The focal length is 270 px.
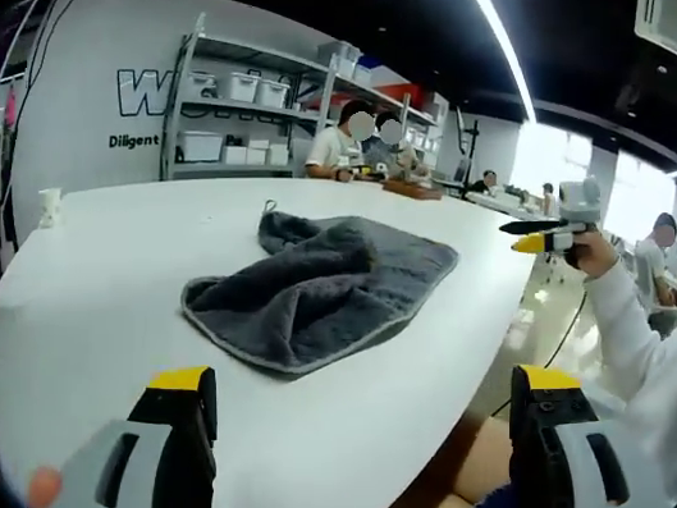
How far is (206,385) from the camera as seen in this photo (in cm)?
9.2

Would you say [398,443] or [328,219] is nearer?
[398,443]

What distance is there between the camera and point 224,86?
6.185 ft

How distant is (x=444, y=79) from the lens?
4.089 meters

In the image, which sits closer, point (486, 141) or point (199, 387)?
point (199, 387)

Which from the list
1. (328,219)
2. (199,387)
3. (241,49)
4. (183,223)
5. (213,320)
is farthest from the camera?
(241,49)

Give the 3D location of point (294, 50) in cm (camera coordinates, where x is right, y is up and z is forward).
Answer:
(-59.4, 250.5, 263.6)

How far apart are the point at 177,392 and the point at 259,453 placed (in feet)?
0.353

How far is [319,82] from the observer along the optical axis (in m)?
3.063

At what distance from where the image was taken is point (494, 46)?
238.9 cm

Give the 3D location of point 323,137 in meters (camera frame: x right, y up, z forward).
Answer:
(-0.134, 0.931, 2.034)

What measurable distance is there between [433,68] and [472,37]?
1405 millimetres

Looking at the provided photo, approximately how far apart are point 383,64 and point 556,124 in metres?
4.110

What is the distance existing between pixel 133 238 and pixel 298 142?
311.7 cm

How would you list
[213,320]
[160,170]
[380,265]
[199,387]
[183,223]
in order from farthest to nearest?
1. [160,170]
2. [183,223]
3. [380,265]
4. [213,320]
5. [199,387]

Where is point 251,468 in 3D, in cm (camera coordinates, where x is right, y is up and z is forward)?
(-6.1, -14.1, 13.0)

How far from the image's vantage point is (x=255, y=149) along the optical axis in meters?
2.561

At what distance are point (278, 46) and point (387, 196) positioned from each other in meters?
2.649

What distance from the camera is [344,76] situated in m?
2.605

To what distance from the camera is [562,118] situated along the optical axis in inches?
152.85

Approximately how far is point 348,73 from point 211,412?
3.434 metres

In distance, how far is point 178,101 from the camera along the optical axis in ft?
6.273

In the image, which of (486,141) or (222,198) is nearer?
(222,198)
